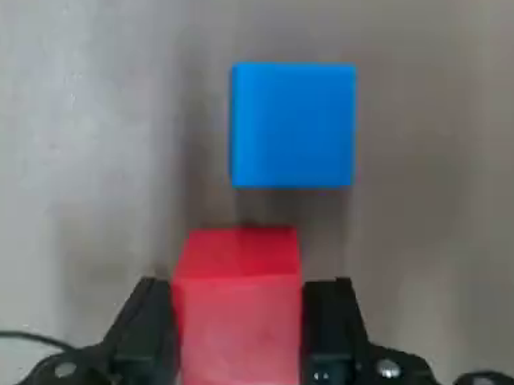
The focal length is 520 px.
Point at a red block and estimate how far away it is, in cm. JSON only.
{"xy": [238, 279], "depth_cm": 13.1}
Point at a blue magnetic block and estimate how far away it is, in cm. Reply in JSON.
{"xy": [291, 110], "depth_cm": 14.5}
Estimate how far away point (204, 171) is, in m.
0.179
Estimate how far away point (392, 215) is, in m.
0.188
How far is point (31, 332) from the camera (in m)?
0.176
